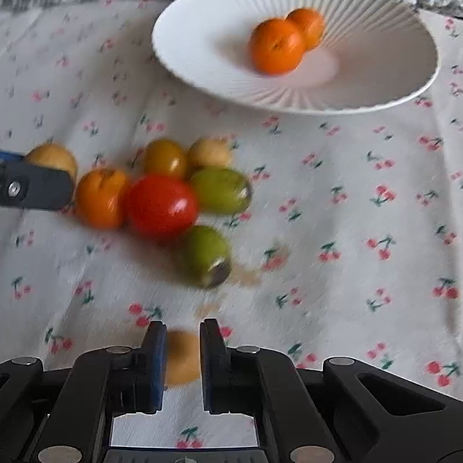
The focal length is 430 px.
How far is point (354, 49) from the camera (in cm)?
31.0
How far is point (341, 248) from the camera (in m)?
0.222
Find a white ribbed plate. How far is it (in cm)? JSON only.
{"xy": [376, 59], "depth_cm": 29.2}
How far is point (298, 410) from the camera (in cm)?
7.0
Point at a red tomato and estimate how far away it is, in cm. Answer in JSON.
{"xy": [162, 207], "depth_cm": 22.5}
